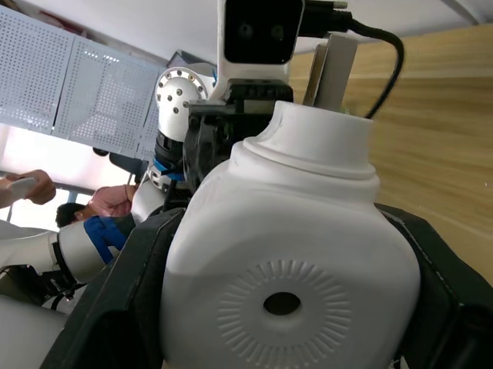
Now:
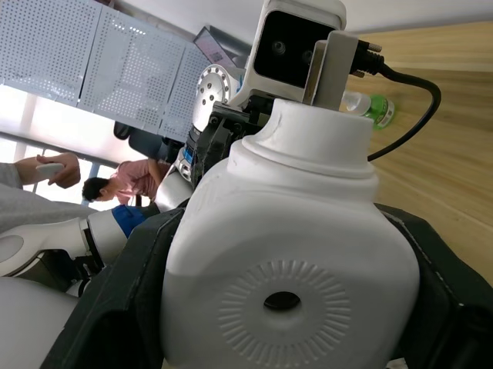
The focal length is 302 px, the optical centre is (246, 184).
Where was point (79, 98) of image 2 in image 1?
[53, 126]
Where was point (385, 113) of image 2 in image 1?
hidden
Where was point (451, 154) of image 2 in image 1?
[400, 156]
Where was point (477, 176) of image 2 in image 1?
[423, 174]
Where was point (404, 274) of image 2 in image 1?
on the gripper
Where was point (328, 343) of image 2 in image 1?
on the gripper
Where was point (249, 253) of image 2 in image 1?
moved
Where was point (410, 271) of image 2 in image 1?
on the gripper
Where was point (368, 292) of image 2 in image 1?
on the gripper
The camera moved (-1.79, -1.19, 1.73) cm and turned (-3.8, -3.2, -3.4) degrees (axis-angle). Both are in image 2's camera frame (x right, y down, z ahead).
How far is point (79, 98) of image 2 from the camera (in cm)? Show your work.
Match in image 1: (53, 126)
Lens distortion: small
Corrected for the turn = (53, 126) rotated by (3.8, 3.2, 3.4) degrees = (77, 96)
Shift in x = 77 - 79 = -2 px, too small to triangulate
Depth by eye ≈ 143.4 cm
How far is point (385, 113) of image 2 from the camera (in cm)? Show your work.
Match in image 1: hidden, so can't triangulate
Depth by eye ≈ 40.6 cm
